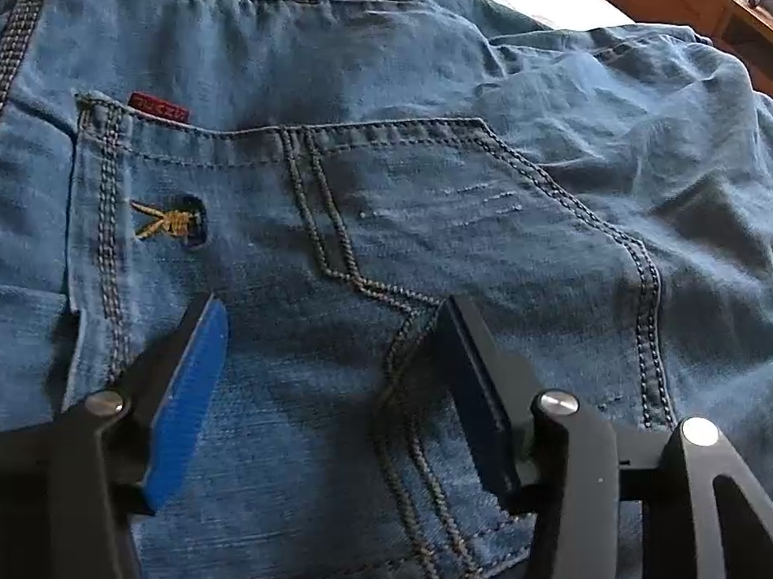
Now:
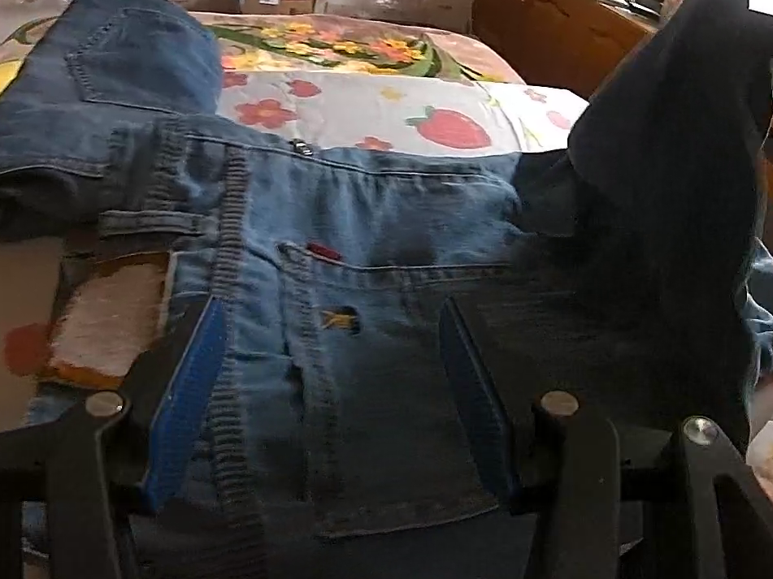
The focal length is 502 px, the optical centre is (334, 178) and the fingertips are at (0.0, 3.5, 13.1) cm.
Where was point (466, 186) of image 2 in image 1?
[402, 15]
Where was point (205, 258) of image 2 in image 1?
out of view
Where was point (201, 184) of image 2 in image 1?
out of view
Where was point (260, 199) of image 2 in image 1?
[62, 31]
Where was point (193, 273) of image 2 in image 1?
out of view
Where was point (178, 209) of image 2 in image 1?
out of view
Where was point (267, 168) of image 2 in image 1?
out of view
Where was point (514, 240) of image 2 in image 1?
[482, 90]
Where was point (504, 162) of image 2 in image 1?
out of view
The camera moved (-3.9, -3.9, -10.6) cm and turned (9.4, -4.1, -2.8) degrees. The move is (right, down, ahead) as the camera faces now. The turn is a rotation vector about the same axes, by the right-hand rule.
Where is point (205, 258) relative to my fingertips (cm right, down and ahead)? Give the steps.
In image 1: out of view, so can't triangulate
Depth by eye ≈ 22.4 cm
Right of the camera ≈ -6.0 cm
Down from the camera ≈ 3.7 cm
From the fingertips = (right, down, depth) - fingertips = (-6.0, 3.7, 22.4) - (0.0, 3.5, 13.1) = (-6.0, 0.2, 9.3) cm
Is that point where the fingertips would close? no
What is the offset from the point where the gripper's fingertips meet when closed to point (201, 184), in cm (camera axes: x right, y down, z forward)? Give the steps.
In image 1: out of view, so can't triangulate
Depth by eye ≈ 25.3 cm
Right of the camera ≈ -6.9 cm
Down from the camera ≈ 0.3 cm
From the fingertips = (right, down, depth) - fingertips = (-6.9, 0.3, 25.3) - (0.0, 3.5, 13.1) = (-6.9, -3.2, 12.2) cm
Is that point where the fingertips would close? no
